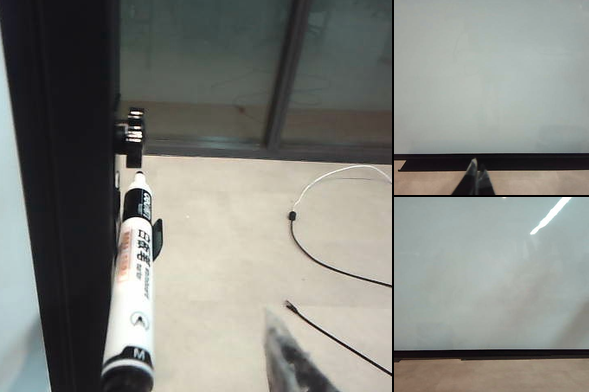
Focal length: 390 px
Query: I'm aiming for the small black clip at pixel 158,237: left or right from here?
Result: right
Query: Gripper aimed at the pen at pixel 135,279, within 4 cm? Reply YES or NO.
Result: YES
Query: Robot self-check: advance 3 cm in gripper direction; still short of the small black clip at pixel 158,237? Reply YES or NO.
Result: YES
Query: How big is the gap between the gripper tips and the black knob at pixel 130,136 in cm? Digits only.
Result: 7.0
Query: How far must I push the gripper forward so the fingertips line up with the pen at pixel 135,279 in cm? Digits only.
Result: 4.2
